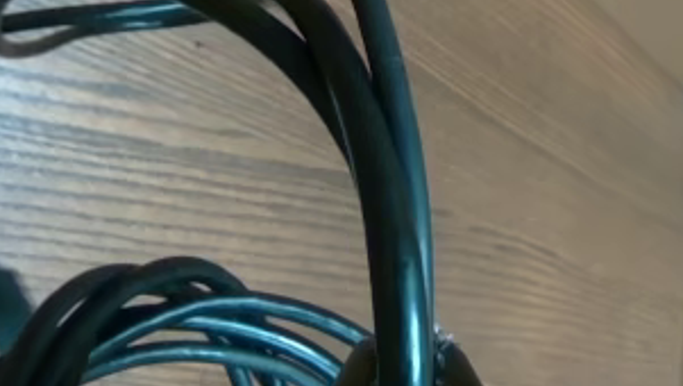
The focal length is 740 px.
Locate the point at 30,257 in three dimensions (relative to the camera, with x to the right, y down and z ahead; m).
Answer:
(-0.141, 0.028, 0.359)

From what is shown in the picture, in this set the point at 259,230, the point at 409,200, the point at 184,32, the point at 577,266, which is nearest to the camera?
the point at 409,200

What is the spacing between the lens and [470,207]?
58.5 cm

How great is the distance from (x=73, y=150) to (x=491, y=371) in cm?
38.7

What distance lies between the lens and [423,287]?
0.245 feet

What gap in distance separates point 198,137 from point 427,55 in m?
0.204

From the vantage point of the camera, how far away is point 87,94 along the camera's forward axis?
37.1cm

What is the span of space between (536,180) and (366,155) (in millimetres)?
597

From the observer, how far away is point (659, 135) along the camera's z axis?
82.6 cm

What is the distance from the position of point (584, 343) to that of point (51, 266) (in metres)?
0.525

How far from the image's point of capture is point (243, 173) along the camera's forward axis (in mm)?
436

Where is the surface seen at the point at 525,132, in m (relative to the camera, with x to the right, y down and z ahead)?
(0.162, -0.053, 0.633)

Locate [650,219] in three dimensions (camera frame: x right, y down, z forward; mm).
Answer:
(352, 30, 816)

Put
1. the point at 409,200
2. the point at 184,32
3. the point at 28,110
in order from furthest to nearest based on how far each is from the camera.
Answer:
the point at 184,32
the point at 28,110
the point at 409,200

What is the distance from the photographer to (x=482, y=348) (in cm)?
60.1

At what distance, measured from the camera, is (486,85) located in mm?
594

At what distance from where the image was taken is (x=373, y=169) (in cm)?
7.8

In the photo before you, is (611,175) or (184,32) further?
(611,175)

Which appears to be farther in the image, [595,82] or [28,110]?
[595,82]

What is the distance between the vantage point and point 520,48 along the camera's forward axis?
0.626 meters

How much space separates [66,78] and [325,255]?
19.4 cm

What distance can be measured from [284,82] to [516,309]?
0.308 metres

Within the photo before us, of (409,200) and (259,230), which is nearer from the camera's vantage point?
(409,200)
